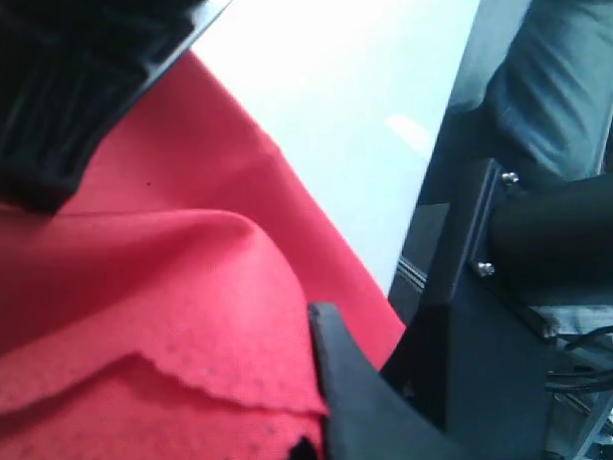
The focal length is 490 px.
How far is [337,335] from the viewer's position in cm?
10.0

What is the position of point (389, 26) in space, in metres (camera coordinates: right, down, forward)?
(0.054, -0.132, 0.316)

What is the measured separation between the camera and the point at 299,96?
0.263 m

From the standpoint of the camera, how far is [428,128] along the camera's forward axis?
1.062 feet

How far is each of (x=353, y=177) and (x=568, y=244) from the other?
0.117m

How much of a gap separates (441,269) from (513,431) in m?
0.121

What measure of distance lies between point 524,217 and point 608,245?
4.8 cm

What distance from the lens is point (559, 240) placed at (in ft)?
0.873

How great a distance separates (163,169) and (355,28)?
16.4 centimetres

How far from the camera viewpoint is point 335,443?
2.59 inches

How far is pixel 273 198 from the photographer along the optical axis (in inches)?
8.41

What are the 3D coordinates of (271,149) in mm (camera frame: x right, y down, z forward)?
(-15, -35, 212)

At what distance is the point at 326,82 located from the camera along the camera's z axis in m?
0.276

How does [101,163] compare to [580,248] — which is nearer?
[101,163]

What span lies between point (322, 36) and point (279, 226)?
0.420 ft

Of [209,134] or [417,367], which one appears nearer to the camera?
[209,134]

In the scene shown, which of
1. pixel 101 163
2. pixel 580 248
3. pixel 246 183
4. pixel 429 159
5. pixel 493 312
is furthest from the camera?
pixel 429 159

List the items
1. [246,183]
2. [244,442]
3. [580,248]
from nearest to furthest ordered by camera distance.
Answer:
[244,442], [246,183], [580,248]

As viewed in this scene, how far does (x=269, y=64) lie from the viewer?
25.4cm

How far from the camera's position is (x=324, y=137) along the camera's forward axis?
0.268 m

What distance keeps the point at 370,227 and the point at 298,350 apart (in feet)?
0.625

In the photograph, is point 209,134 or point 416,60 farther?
point 416,60

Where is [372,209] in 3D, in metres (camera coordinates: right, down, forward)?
(0.038, -0.012, 0.282)
